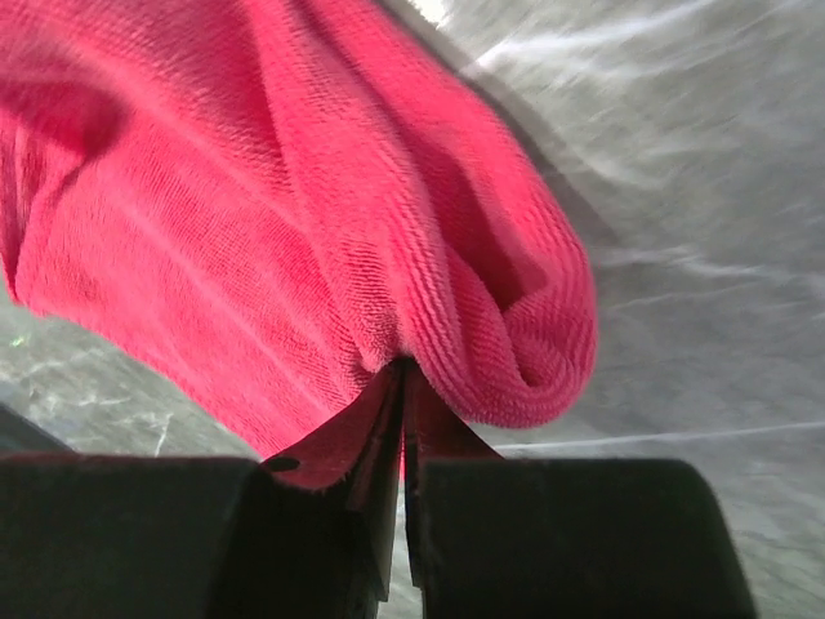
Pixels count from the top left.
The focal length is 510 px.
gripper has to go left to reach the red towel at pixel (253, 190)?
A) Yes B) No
A

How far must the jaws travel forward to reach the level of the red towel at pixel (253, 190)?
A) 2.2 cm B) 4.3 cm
A

